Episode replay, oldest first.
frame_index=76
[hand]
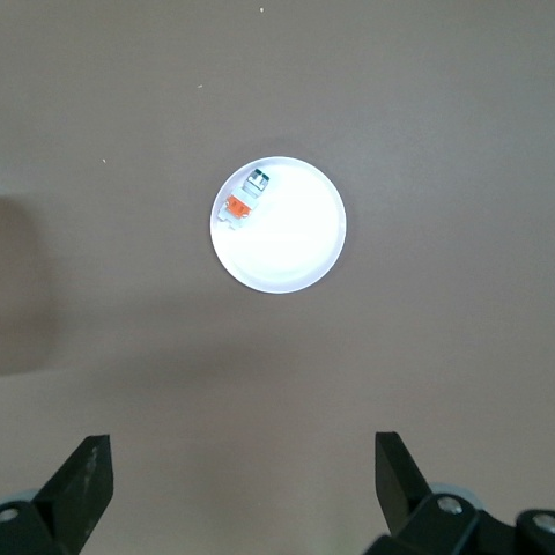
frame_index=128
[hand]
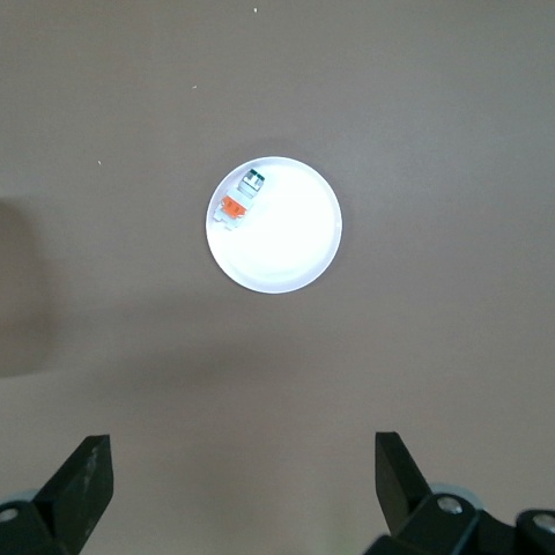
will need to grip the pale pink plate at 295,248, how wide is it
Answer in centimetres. 18.7
